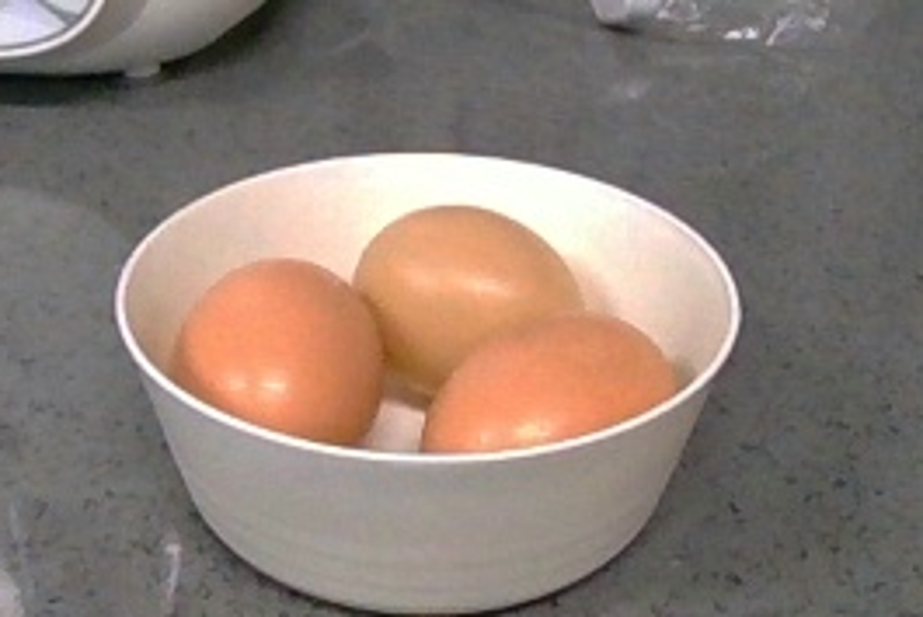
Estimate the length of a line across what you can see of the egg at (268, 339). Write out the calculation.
Actual size ≈ 4.0 cm
Edge pixels: (189, 313), (381, 377)
Size in the image = √((381 - 189)² + (377 - 313)²) = 202 px
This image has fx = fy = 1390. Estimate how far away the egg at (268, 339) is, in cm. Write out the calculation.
Distance = focal length · actual size / size in the image = 1390 · 4.0 / 202 = 27.5 cm
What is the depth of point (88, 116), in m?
0.47
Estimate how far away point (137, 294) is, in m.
0.27
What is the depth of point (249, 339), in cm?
26.8
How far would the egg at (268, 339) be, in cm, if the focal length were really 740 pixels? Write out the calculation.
Distance = focal length · actual size / size in the image = 740 · 4.0 / 202 = 14.7 cm
